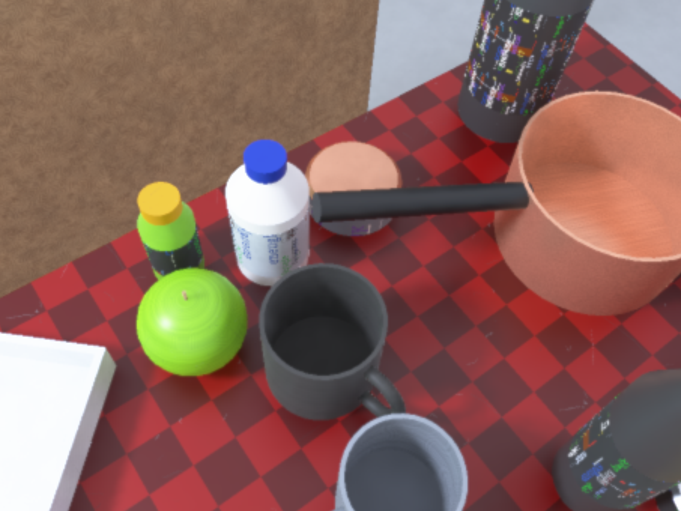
[request] Do you think the surface at x=597, y=445 or the mug at pixel x=326, y=340 is closer to the camera? Reply in plain English.
[reply] It's the surface at x=597, y=445.
[request] Which is farther from the spot the photo was taken from, the surface at x=302, y=220 or the surface at x=209, y=215? Reply in plain English.
[reply] The surface at x=209, y=215 is further.
[request] Guess how far the bottle at pixel x=169, y=230 is from the lens. Use centimetres. Reply in plain English.
[reply] Somewhere near 51.5 centimeters.
[request] How far from the camera would you say the surface at x=399, y=39 is? Use centimetres. Reply in plain English.
[reply] Roughly 195.3 centimeters from the viewpoint.
[request] If you stretched a string from the mug at pixel x=326, y=340 straight to the bottle at pixel x=169, y=230, how long would it be? Use centimetres. Reply in plain English.
[reply] I get 14.9 centimeters.
[request] How far away from the viewer does the surface at x=178, y=212 sit? Use centimetres. Reply in plain English.
[reply] 51.0 centimeters or so.
[request] What's the depth to the surface at x=402, y=194? Use centimetres. Reply in plain English.
[reply] It's 49.5 centimeters away.
[request] distance camera the surface at x=9, y=337
Use centimetres. Reply in plain English.
[reply] The surface at x=9, y=337 sits about 51.3 centimeters away.
